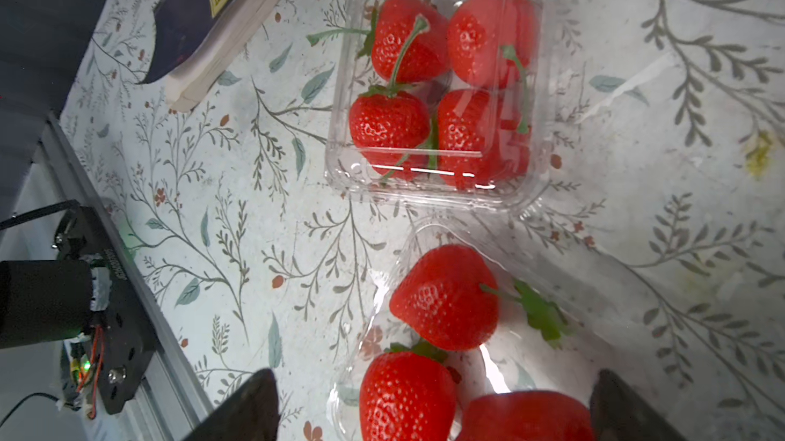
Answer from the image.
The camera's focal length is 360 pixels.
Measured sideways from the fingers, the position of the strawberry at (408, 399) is 0.012 meters to the left.
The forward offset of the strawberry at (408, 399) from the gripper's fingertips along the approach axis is 0.025 meters.
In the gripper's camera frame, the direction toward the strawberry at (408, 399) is down.
